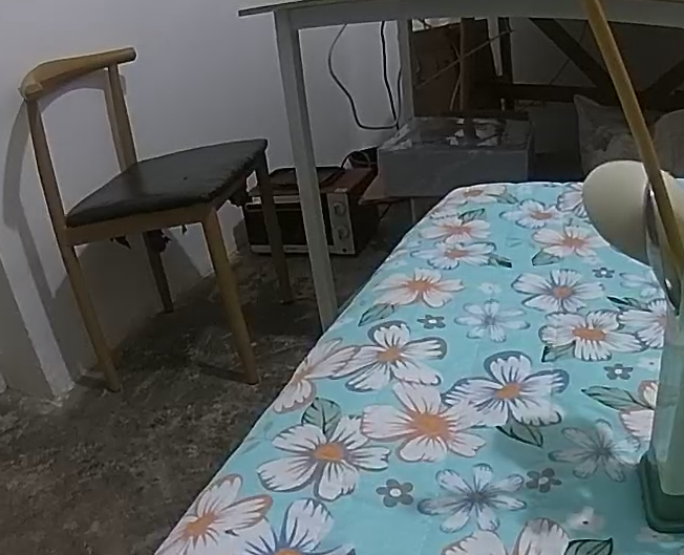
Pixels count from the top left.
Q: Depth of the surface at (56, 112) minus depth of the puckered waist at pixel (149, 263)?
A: No puckered waist in view, so I can't say.
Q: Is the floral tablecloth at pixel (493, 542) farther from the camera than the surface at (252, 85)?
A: no
